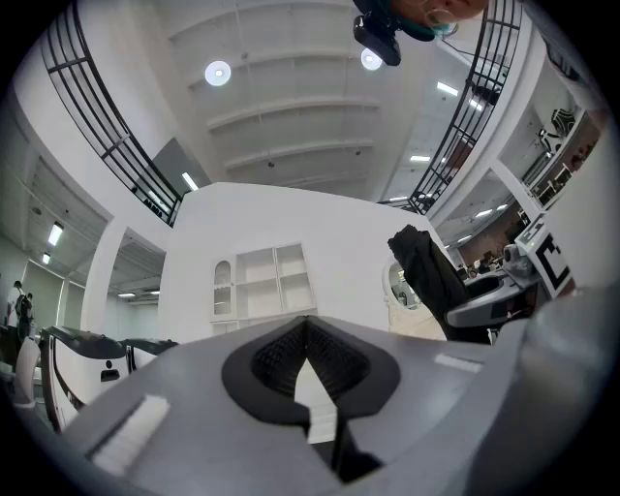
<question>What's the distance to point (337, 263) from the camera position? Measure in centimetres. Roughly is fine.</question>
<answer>162 cm</answer>
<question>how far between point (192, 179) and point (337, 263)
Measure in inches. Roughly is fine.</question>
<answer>182 in</answer>
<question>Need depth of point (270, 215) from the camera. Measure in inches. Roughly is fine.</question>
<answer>77 in</answer>
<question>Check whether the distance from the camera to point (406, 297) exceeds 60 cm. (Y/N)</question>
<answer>Y</answer>
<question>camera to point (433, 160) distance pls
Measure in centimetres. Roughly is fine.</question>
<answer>336 cm</answer>
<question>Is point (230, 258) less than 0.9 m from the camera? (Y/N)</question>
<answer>N</answer>
